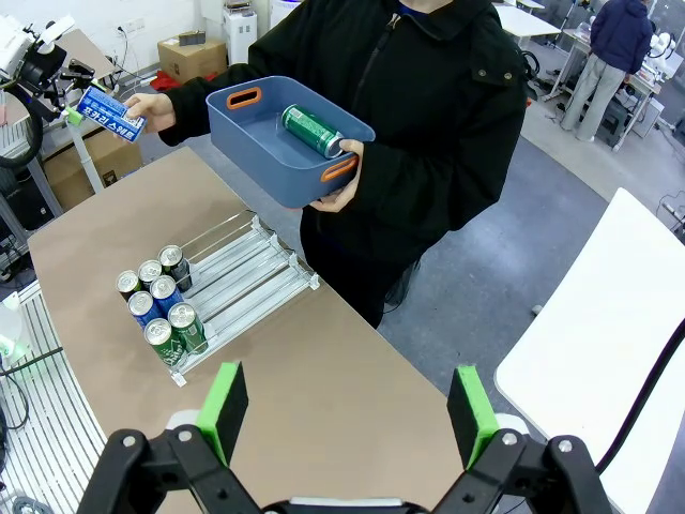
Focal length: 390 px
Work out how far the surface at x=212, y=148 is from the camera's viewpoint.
approximately 7.9 feet
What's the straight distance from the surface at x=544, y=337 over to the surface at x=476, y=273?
approximately 4.0 feet
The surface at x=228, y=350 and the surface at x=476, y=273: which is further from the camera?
the surface at x=476, y=273
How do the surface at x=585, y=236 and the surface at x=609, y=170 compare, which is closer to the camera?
the surface at x=585, y=236
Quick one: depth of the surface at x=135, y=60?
approximately 9.4 feet
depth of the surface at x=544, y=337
approximately 2.8 feet
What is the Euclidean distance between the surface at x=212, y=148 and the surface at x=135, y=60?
approximately 5.3 feet
